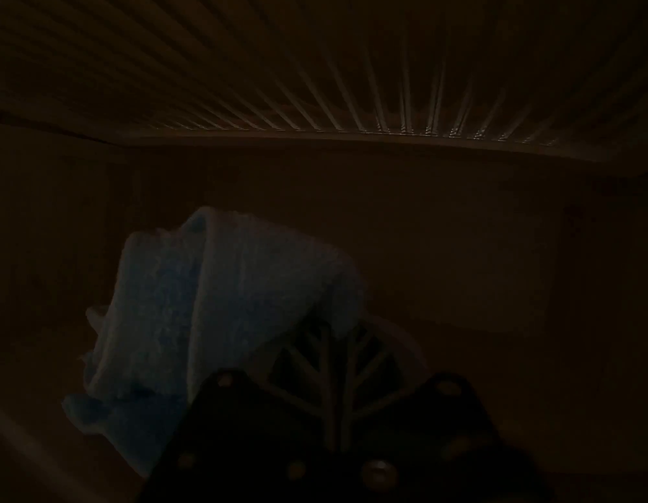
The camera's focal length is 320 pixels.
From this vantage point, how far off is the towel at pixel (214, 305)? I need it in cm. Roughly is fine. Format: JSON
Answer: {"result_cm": 10}
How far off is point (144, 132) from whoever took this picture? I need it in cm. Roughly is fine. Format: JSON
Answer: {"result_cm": 26}
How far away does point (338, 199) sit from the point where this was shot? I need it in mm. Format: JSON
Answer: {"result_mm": 331}
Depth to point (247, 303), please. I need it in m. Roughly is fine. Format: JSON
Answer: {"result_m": 0.10}
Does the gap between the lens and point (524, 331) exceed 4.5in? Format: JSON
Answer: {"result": true}
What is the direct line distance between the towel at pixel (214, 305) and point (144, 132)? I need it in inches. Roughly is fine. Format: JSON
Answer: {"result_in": 9}
